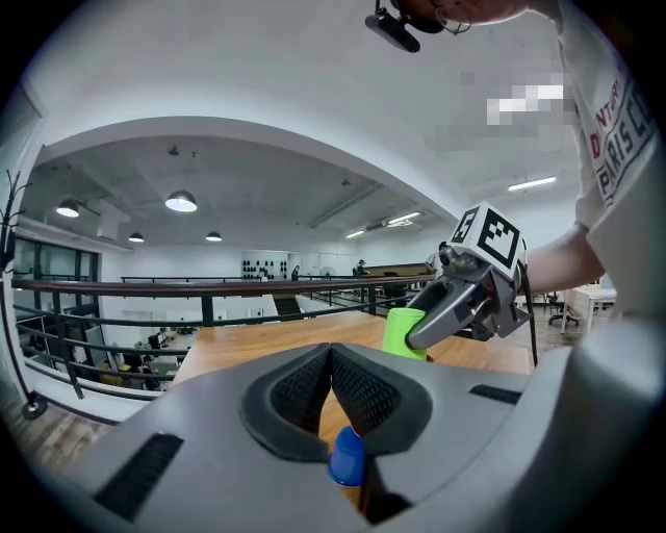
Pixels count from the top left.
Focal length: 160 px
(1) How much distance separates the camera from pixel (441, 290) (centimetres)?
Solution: Roughly 20.0 centimetres from the viewpoint.
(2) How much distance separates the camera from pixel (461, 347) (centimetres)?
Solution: Roughly 45.0 centimetres from the viewpoint.
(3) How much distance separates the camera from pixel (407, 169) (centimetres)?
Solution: Roughly 173.3 centimetres from the viewpoint.
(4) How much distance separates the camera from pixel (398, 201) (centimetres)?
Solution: Roughly 437.4 centimetres from the viewpoint.
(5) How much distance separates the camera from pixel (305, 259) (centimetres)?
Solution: Roughly 584.3 centimetres from the viewpoint.
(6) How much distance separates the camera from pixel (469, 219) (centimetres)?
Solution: Roughly 14.8 centimetres from the viewpoint.
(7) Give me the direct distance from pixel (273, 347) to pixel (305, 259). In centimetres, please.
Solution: It's about 538.4 centimetres.
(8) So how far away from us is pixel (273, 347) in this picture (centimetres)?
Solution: It's roughly 53.9 centimetres from the lens.
